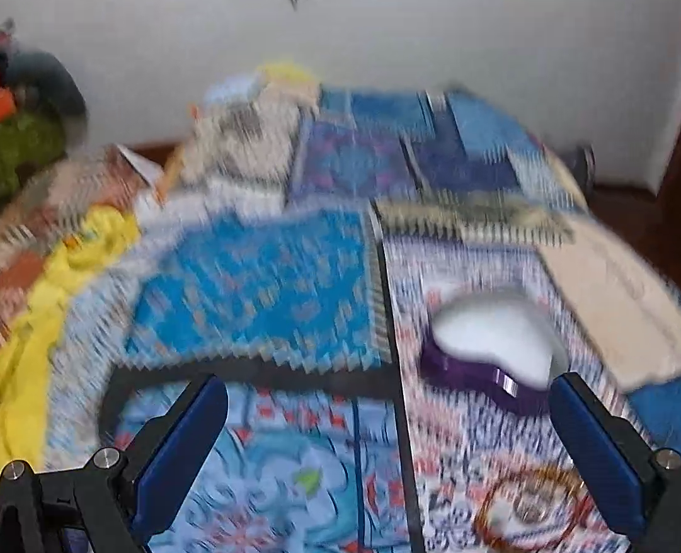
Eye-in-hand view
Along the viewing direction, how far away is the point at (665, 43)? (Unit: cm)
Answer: 114.8
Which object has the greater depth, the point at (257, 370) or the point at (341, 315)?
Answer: point at (341, 315)
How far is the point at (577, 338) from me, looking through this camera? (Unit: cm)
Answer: 27.5
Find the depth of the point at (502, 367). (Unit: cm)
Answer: 21.3
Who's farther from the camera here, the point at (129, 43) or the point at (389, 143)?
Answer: point at (129, 43)
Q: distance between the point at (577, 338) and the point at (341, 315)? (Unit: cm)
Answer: 19.8
